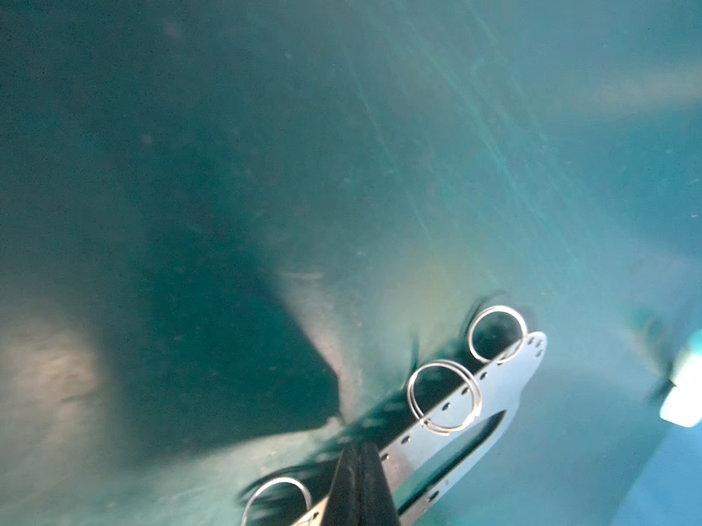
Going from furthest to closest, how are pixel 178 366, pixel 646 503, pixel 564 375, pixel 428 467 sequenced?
pixel 646 503, pixel 564 375, pixel 428 467, pixel 178 366

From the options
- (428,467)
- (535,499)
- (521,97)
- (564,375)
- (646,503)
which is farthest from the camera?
(646,503)

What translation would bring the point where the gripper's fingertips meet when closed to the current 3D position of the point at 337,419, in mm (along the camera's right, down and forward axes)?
(-6, -8, 10)

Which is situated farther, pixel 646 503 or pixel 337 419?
pixel 646 503

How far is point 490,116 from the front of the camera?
91mm

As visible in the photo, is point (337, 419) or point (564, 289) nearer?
point (337, 419)

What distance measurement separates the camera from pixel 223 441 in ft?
0.27

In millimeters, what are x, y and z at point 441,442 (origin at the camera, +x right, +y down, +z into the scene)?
(42, 77, 128)

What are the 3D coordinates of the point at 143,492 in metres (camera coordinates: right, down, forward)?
(-0.056, 0.057, 0.075)

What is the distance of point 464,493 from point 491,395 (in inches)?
2.81

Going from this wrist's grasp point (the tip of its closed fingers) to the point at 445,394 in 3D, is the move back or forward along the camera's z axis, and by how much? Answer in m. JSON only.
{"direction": "forward", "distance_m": 0.032}

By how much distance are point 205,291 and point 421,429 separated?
99mm

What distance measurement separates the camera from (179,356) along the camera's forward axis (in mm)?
70

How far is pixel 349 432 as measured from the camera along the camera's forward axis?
10.3 cm

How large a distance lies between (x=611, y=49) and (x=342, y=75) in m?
0.10

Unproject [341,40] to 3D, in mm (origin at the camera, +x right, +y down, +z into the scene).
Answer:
(-2, -44, 67)

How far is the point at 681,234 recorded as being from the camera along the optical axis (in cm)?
18.3

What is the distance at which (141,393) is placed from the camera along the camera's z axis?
0.07 m

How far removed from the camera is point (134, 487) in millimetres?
73

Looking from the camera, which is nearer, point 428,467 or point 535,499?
point 428,467

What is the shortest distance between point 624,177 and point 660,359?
22.6 cm

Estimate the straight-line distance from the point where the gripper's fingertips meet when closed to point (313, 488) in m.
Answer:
0.03

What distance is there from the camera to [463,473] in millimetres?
150

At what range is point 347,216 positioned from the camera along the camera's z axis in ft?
0.26

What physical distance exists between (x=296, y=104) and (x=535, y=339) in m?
0.14

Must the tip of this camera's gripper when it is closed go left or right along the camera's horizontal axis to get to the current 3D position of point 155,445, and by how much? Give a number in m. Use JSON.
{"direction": "left", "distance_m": 0.051}

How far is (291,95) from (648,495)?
0.68 metres
